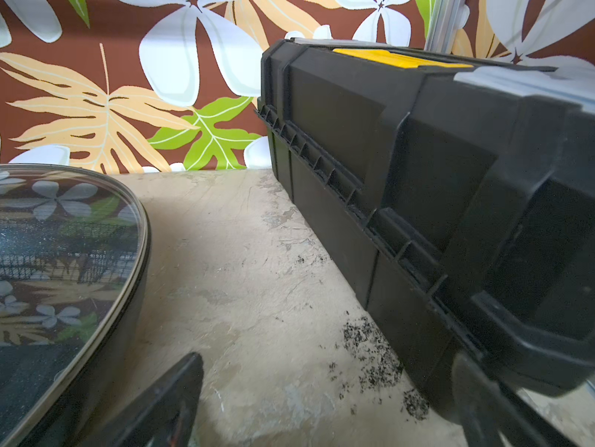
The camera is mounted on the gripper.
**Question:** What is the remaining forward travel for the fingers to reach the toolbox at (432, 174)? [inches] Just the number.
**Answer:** 2.4

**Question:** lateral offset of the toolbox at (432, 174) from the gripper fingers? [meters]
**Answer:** right: 0.053

